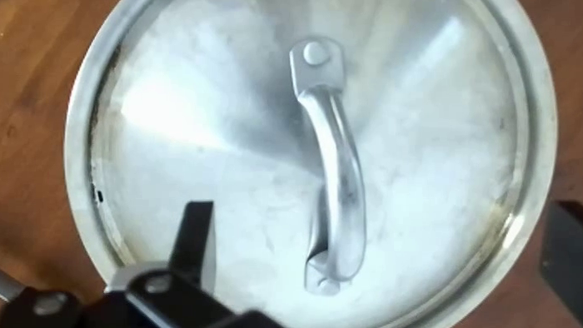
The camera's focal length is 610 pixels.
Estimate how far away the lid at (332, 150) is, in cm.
23.9
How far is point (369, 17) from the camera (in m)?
0.217
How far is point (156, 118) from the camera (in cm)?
22.6
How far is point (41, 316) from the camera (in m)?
0.104
